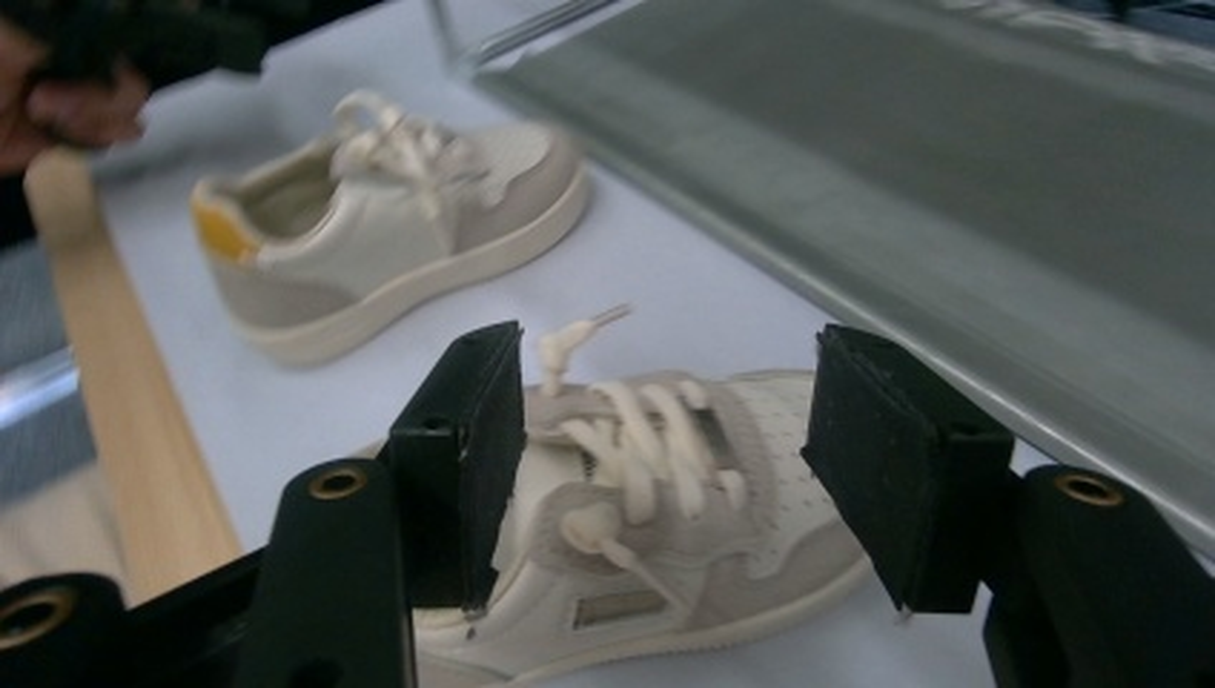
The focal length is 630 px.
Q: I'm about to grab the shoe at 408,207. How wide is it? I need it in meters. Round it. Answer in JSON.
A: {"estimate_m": 0.08}
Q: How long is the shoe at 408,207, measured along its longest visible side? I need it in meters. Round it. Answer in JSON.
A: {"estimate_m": 0.14}
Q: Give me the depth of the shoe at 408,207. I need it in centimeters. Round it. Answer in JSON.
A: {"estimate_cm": 23}
